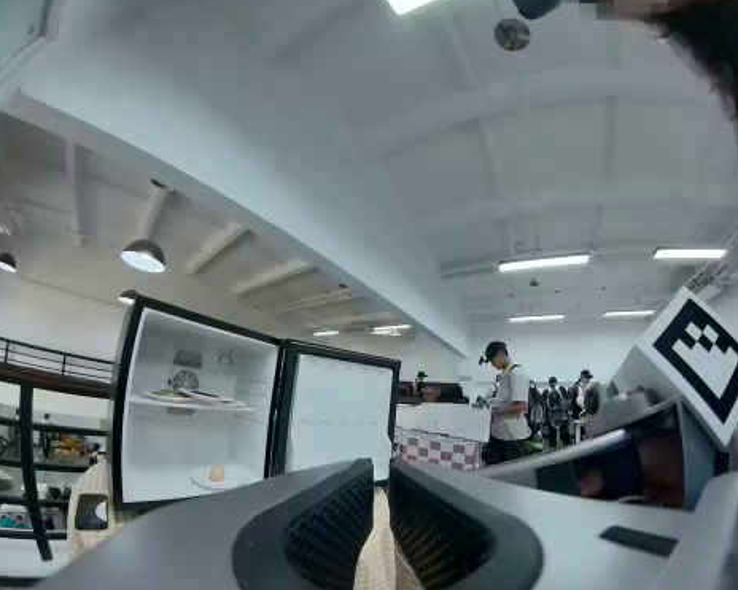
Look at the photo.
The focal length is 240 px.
Input: From the camera, how far is point (552, 361)?
Output: 4.70m
Input: What is the distance between point (552, 361) and point (479, 425), measured point to point?
Output: 4.87m
Input: In this image, which is closer: point (536, 205) or point (485, 229)?
Output: point (536, 205)
